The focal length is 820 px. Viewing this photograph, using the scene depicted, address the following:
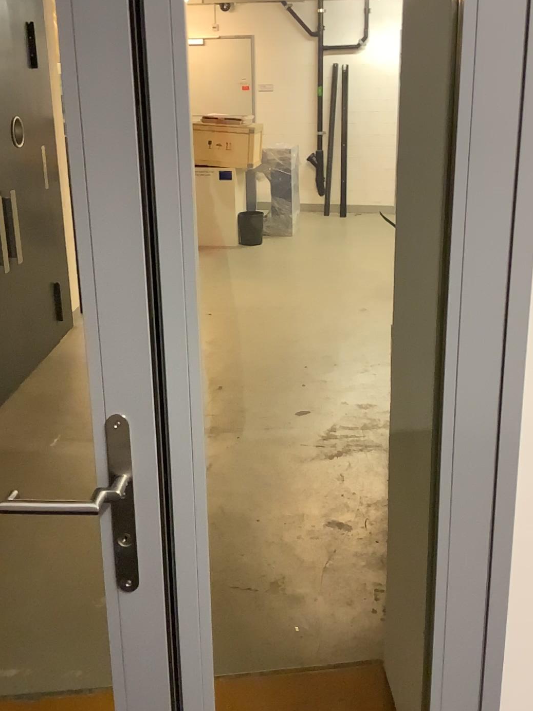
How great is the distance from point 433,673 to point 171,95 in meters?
1.13

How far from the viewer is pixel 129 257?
3.54 feet

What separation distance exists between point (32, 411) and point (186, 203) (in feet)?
8.68

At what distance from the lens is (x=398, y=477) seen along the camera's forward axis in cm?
212

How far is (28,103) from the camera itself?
10.4 feet

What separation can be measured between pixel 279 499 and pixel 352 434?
616mm

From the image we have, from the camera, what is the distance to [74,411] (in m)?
3.69

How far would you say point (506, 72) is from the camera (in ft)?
3.86

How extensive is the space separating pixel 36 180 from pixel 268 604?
1902 mm

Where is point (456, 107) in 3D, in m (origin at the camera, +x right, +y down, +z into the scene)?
(0.28, -0.36, 1.17)

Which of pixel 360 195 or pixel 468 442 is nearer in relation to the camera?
pixel 468 442

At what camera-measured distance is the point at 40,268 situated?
3.48m

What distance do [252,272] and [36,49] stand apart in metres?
1.22

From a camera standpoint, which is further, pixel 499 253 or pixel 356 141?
pixel 356 141

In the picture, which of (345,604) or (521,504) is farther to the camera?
(345,604)

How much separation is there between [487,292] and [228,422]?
3.38 m

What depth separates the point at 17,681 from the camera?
270 centimetres

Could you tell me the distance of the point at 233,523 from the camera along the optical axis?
12.0ft

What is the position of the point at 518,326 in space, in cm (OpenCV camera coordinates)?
(40, -5, 131)

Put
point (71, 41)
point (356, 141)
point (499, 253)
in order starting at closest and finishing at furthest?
point (71, 41)
point (499, 253)
point (356, 141)

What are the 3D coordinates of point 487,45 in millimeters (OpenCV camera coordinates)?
(318, -446, 1152)

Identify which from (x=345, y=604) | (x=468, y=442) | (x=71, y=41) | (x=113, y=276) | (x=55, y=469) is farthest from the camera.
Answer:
(x=55, y=469)

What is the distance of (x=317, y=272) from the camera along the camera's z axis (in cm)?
348
